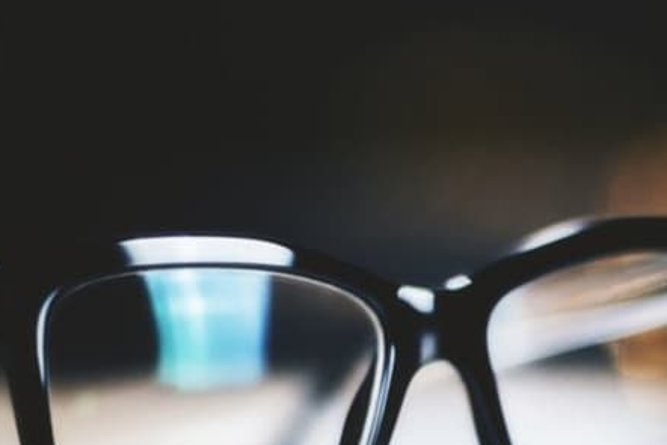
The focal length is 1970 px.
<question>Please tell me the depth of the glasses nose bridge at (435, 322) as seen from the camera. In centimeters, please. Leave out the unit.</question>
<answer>32.3</answer>
